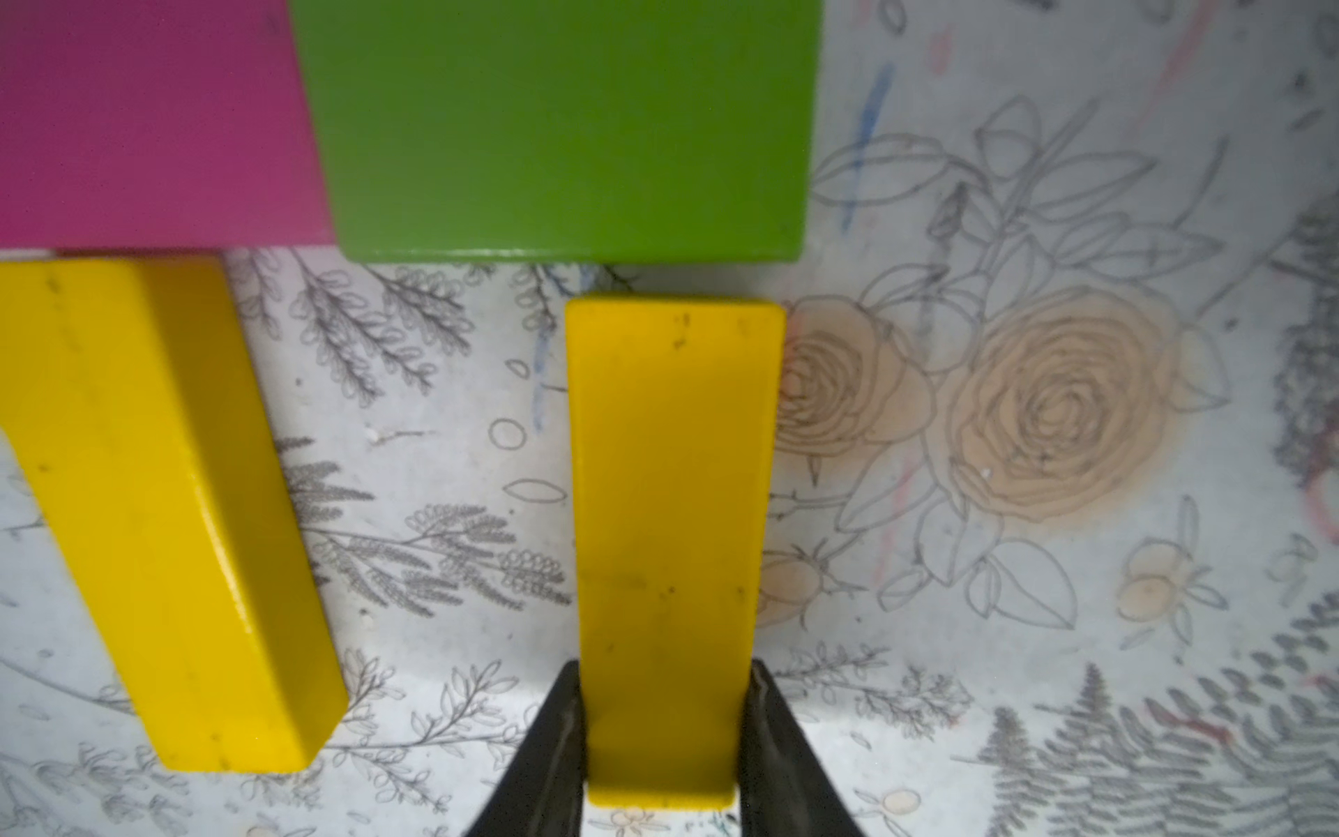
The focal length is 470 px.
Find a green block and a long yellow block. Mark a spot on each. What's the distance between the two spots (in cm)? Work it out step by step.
Green block: pixel (527, 129), depth ≈ 5.7 cm
Long yellow block: pixel (132, 413), depth ≈ 7.1 cm
Offset in the image plane ≈ 7.1 cm
Depth offset = 7.1 - 5.7 = 1.4 cm
Distance = √(offset in the image plane² + depth offset²) = √(7.1² + 1.4²) = 7.2 cm
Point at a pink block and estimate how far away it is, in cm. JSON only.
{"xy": [155, 129], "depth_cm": 5.7}
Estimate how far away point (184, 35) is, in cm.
5.4
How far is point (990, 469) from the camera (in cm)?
8.4
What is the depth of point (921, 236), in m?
0.073
